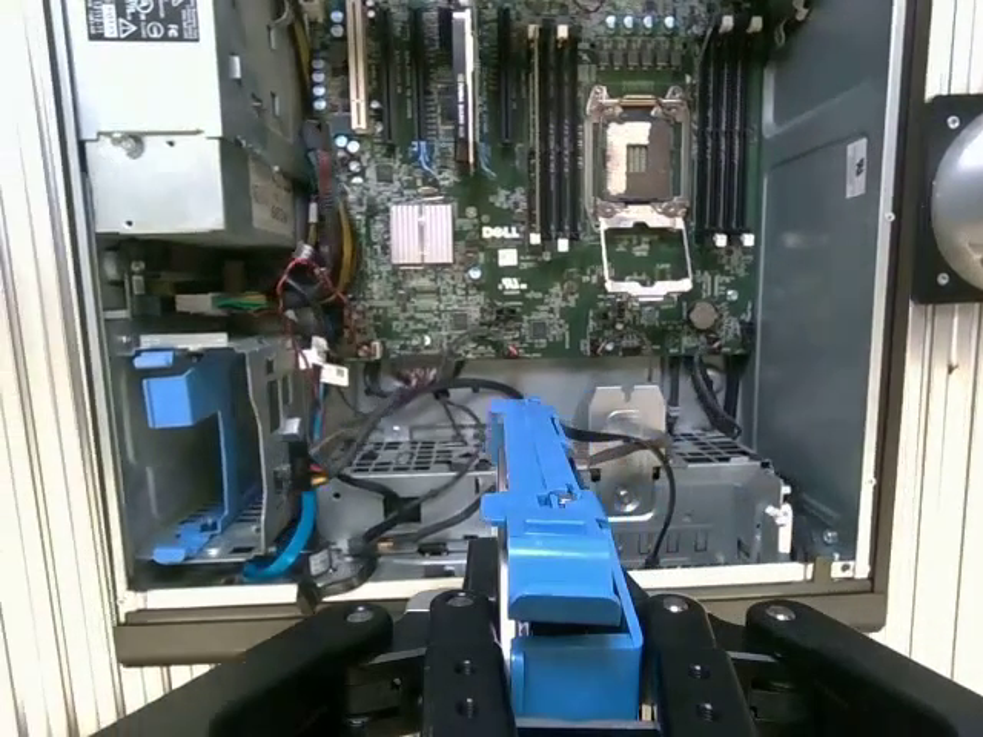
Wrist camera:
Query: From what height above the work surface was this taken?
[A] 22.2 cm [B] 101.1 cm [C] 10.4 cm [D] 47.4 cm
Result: D
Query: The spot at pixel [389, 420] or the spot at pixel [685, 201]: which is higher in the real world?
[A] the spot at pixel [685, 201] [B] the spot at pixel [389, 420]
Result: A
